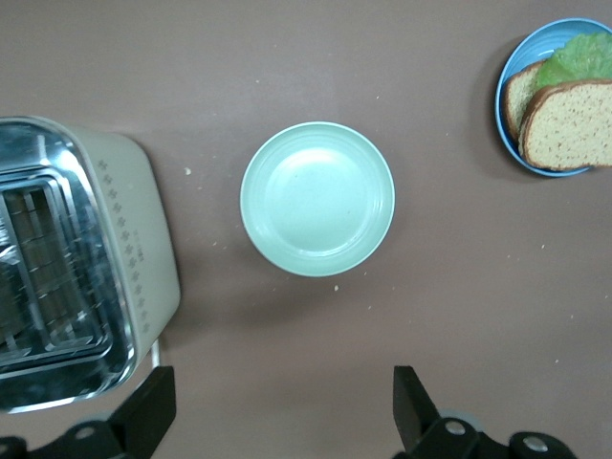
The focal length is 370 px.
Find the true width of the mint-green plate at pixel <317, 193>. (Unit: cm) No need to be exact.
20 cm
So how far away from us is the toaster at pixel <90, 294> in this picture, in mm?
312 mm
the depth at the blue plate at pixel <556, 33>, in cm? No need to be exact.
48 cm
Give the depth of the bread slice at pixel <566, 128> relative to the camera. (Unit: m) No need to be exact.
0.46 m
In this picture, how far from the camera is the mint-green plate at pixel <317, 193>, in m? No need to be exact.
0.49 m
